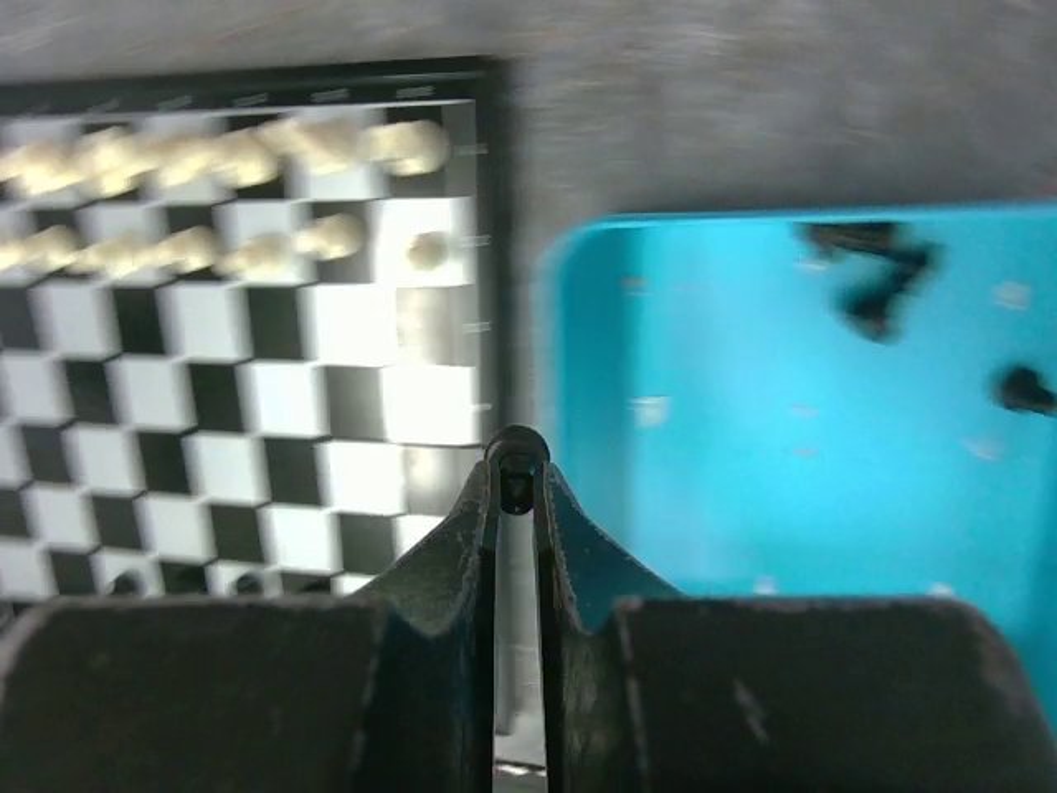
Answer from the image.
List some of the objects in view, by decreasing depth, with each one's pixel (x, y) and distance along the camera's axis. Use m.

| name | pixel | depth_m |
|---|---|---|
| black and white chessboard | [308, 423] | 0.268 |
| cream chess piece | [55, 248] | 0.264 |
| cream chess piece | [119, 256] | 0.259 |
| cream chess piece | [45, 167] | 0.253 |
| blue plastic tray | [715, 408] | 0.251 |
| cream chess piece | [195, 248] | 0.249 |
| cream chess piece | [111, 161] | 0.247 |
| cream chess piece | [265, 255] | 0.245 |
| cream chess piece | [184, 159] | 0.240 |
| cream chess piece | [339, 235] | 0.237 |
| cream chess piece | [426, 251] | 0.235 |
| cream chess piece | [241, 161] | 0.233 |
| cream chess piece | [417, 147] | 0.223 |
| cream chess piece | [331, 144] | 0.220 |

